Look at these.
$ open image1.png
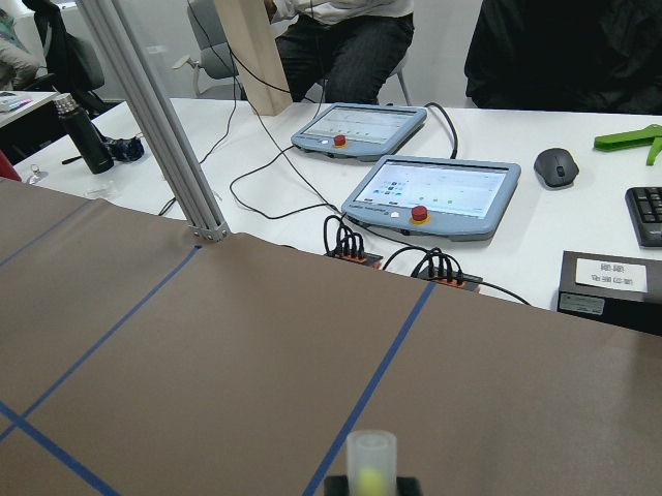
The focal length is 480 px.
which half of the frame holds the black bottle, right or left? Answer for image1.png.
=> left
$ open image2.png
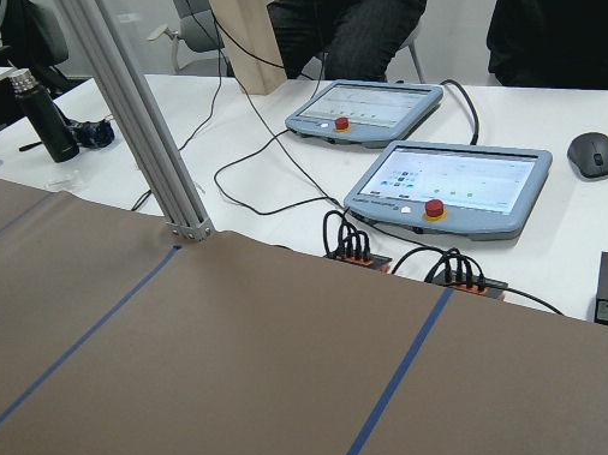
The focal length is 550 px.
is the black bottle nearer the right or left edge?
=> left
